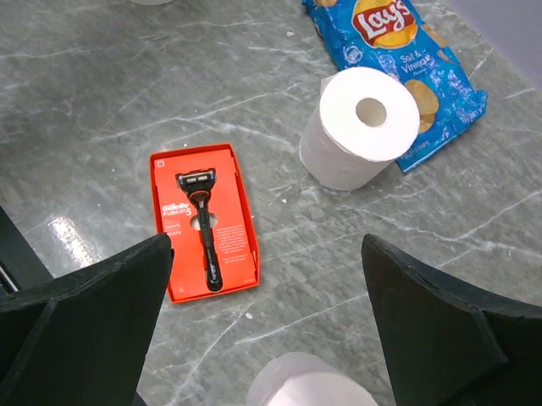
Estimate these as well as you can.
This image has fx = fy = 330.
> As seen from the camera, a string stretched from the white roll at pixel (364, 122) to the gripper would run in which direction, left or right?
Left.
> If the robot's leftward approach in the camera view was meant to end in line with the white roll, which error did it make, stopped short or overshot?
Overshot.
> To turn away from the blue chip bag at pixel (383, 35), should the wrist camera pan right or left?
Left.
